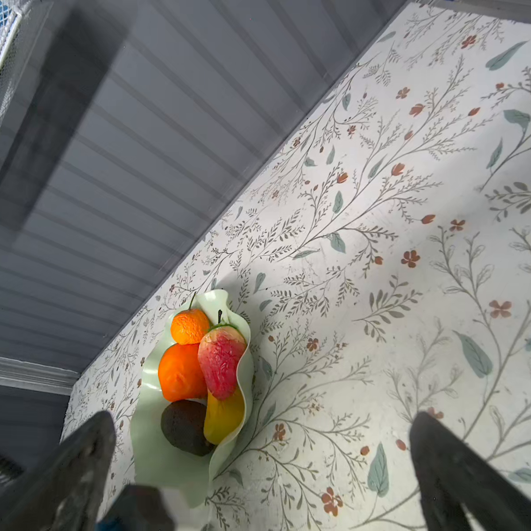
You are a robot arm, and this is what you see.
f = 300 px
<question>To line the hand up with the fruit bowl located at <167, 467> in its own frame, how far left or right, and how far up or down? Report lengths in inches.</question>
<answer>Left by 4.3 in, then down by 11.0 in</answer>
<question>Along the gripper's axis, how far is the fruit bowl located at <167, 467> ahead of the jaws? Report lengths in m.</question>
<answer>Around 0.150 m</answer>
